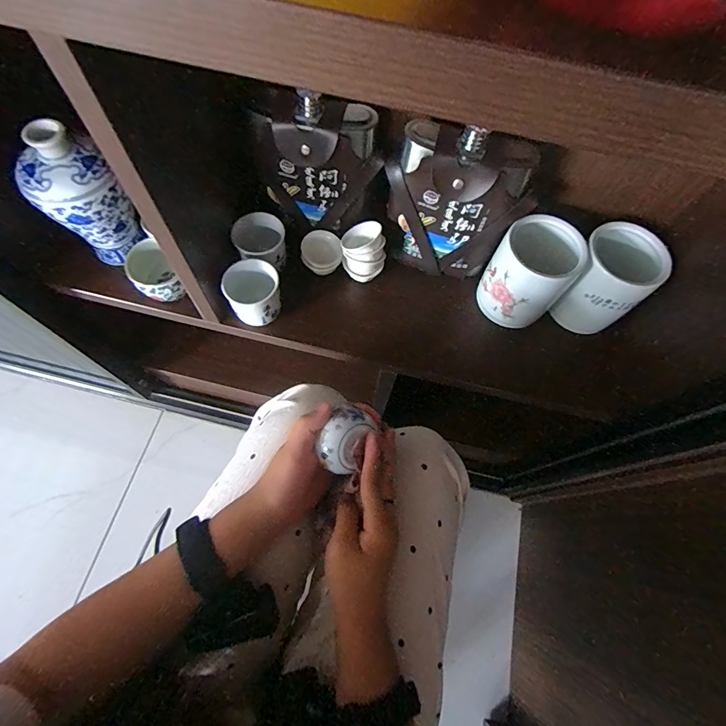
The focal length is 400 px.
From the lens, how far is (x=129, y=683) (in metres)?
0.289

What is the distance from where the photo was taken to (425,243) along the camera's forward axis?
1.740 ft

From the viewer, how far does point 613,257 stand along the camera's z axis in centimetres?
46.9

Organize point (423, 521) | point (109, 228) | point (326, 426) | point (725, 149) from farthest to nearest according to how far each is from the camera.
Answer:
1. point (109, 228)
2. point (423, 521)
3. point (326, 426)
4. point (725, 149)

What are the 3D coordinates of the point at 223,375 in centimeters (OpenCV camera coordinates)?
(-30.2, 2.7, 86.6)

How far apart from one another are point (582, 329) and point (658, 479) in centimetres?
20.7

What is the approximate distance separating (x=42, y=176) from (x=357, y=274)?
366 mm

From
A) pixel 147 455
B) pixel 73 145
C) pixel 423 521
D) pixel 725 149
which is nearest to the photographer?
pixel 725 149

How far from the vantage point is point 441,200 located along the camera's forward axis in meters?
0.464

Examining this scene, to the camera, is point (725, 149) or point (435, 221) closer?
point (725, 149)

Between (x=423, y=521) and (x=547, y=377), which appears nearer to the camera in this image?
(x=423, y=521)

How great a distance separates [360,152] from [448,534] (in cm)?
42.3

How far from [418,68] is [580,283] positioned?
0.382 meters

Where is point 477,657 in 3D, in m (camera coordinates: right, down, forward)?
(0.209, 0.536, 0.729)

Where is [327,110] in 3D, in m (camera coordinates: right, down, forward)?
(-0.038, -0.270, 0.428)

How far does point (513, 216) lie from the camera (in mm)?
477

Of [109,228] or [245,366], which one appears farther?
[245,366]

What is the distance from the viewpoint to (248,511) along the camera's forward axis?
1.102ft

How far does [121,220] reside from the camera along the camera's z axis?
499 millimetres

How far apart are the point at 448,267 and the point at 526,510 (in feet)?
1.873

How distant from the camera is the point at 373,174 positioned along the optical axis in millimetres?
477

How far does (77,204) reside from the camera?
444mm

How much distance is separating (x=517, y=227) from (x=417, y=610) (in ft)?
1.427
